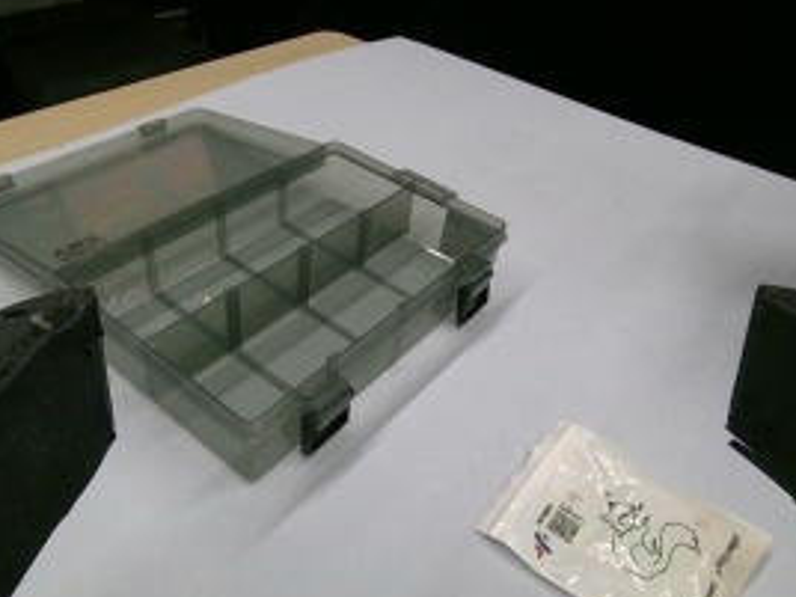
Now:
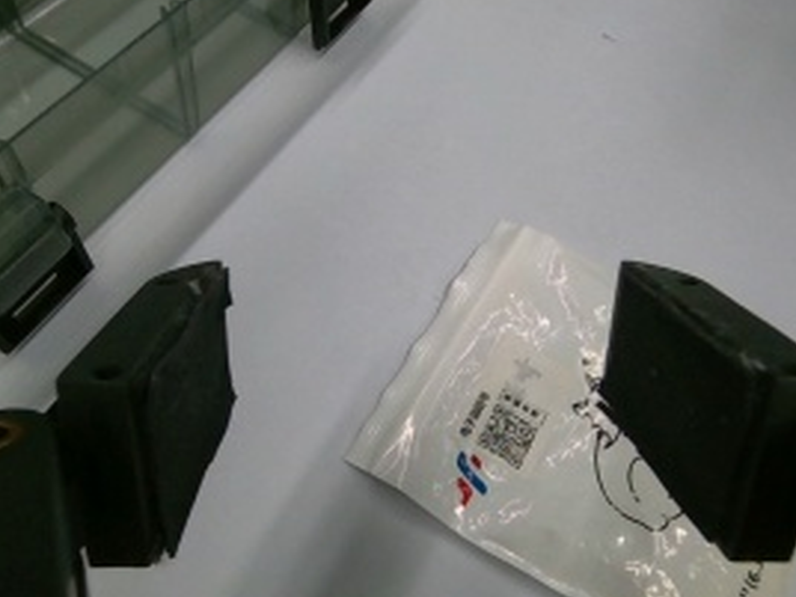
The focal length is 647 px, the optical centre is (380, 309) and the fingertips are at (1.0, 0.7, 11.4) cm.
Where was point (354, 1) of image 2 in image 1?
[478, 302]
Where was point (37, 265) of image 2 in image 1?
[337, 410]
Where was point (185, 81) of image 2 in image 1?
[398, 338]
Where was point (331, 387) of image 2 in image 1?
[466, 492]
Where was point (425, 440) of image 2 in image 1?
[517, 523]
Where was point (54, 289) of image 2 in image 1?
[333, 427]
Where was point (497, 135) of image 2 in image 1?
[558, 376]
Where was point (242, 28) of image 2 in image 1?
[423, 313]
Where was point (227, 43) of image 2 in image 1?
[416, 321]
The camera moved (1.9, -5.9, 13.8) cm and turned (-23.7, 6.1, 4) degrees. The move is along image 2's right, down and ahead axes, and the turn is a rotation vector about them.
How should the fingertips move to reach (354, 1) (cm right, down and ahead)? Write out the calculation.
Same point in image 1: (478, 302)
Lens distortion: small
Without the rotation = (478, 302) rotated by (23.7, -6.1, -4) degrees = (403, 13)
Parallax in x = 403 - 354 = 49 px
Pixels from centre = 403 - 380 = 23 px
Depth = (focal length * move right - pixels from centre * move ahead) / parallax = (647 * 1.9 - 23 * 13.8) / 49 = (1229.3 - 317.4) / 49 = 911.9 / 49 = 18.6 cm
Right of the camera = (x - centre x) * depth / focal length = (354 - 380) * 18.6 / 647 = -0.7 cm
Down from the camera = (y - centre y) * depth / focal length = (1 - 309) * 18.6 / 647 = -8.9 cm
Offset = (right, down, depth) - fingertips = (-0.7, -8.9, 18.6) - (1.0, 0.7, 11.4) = (-1.7, -9.6, 7.2) cm
Between the fingers? no
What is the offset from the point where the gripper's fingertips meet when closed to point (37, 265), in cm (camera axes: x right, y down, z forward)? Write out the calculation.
Same point in image 1: (337, 410)
Lens distortion: small
Without the rotation = (337, 410) rotated by (23.7, -6.1, -4) degrees = (262, 143)
Parallax in x = 262 - 37 = 225 px
Pixels from centre = 262 - 380 = -118 px
Depth = (focal length * move right - pixels from centre * move ahead) / parallax = (647 * 1.9 - (-118) * 13.8) / 225 = (1229.3 - (-1628.4)) / 225 = 2857.7 / 225 = 12.7 cm
Right of the camera = (x - centre x) * depth / focal length = (37 - 380) * 12.7 / 647 = -6.7 cm
Down from the camera = (y - centre y) * depth / focal length = (265 - 309) * 12.7 / 647 = -0.9 cm
Offset = (right, down, depth) - fingertips = (-6.7, -0.9, 12.7) - (1.0, 0.7, 11.4) = (-7.7, -1.6, 1.3) cm
Between the fingers? no
